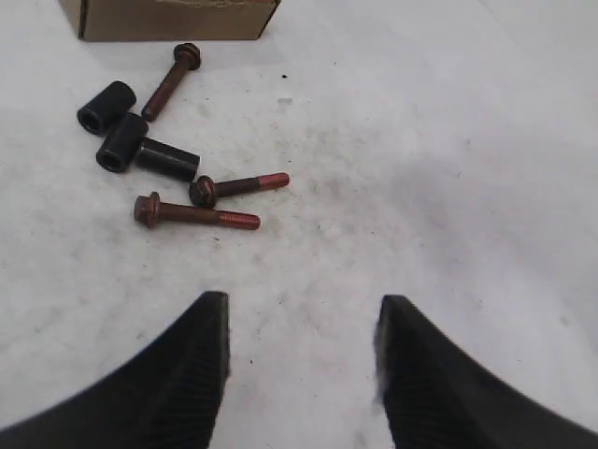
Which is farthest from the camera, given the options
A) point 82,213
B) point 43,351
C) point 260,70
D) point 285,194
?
point 260,70

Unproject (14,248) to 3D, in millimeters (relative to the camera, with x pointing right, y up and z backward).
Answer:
(-136, -21, -222)

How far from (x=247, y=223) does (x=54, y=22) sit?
186 millimetres

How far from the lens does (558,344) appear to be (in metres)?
0.36

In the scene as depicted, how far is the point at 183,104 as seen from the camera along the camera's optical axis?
321 mm

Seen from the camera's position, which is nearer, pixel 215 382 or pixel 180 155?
pixel 215 382

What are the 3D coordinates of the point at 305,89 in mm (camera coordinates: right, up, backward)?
(4, 98, -394)

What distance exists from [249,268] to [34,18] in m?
0.21

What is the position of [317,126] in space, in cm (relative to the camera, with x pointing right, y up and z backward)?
(1.4, 6.3, -37.5)

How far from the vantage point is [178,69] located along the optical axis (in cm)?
32.0

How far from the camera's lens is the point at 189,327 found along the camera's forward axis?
94 mm

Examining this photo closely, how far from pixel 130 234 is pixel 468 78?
454 millimetres

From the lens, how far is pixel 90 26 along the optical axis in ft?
0.99

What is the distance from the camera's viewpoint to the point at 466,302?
0.34 metres

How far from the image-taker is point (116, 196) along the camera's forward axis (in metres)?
0.26

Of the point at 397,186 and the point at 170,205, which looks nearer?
the point at 170,205

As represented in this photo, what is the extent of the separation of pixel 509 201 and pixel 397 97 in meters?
0.15

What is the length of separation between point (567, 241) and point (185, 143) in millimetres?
377

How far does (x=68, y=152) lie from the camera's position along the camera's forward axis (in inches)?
10.28

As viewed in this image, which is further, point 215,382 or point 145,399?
point 215,382

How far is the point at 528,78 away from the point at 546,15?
0.11 metres

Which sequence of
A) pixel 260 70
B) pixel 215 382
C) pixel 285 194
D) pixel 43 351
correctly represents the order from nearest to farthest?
pixel 215 382, pixel 43 351, pixel 285 194, pixel 260 70

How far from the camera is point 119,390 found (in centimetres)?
7.2
